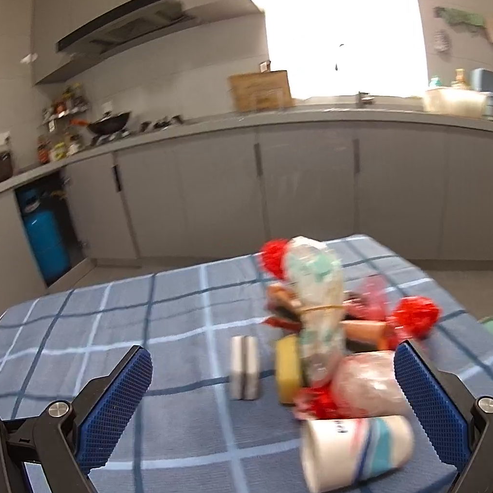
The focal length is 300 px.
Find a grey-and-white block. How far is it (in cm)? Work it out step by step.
Position in the image: (245, 367)
Opposite edges: (230, 367), (260, 368)
Size in the image = √((260 - 230)² + (368 - 367)²) = 30 px
True size ≈ 3.1 cm
Depth = focal length · true size / size in the image = 300 · 3.1 / 30 = 31.0 cm
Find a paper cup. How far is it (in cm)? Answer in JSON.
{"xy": [355, 452], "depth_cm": 19.8}
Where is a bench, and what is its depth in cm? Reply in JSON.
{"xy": [177, 456], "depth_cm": 24.8}
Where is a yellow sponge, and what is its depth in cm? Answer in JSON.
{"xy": [287, 374], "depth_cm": 28.6}
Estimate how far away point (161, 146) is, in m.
1.339
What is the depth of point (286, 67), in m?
1.520
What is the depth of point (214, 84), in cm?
164.4
